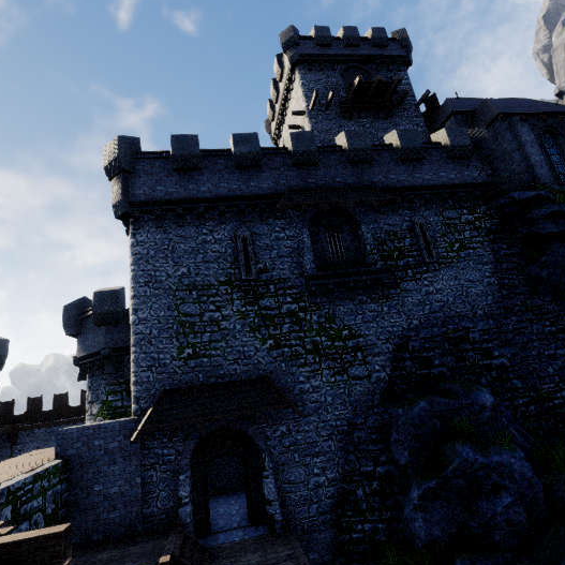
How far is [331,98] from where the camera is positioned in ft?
83.8

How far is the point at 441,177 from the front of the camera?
18963 mm

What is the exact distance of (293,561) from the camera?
10957 mm

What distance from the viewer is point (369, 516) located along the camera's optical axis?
1325cm

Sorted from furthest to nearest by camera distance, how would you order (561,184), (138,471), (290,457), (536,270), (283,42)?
(283,42) > (561,184) > (536,270) > (290,457) > (138,471)

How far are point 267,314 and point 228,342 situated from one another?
83.0 inches

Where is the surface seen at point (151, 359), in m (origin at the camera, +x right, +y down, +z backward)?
(-5.45, 3.18, -14.15)

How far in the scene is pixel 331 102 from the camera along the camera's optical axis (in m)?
27.0

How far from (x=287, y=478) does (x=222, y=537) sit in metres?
3.19

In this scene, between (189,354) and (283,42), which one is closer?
(189,354)

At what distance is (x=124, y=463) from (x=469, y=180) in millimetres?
21377

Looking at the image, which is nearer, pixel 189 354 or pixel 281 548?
pixel 281 548

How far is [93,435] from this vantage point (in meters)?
12.9

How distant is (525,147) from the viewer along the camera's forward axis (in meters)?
20.8

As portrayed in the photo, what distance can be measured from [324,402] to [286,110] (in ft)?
89.6

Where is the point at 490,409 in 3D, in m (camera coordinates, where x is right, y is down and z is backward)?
(7.65, 4.65, -13.24)

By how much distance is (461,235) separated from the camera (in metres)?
18.6

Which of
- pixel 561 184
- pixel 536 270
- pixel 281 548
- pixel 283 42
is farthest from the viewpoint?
pixel 283 42

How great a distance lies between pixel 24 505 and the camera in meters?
9.59

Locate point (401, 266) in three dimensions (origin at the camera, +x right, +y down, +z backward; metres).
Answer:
(5.91, -0.83, -17.41)

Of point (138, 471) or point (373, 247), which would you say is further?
point (373, 247)

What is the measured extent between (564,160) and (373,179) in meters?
13.0

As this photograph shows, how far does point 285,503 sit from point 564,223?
62.2 feet
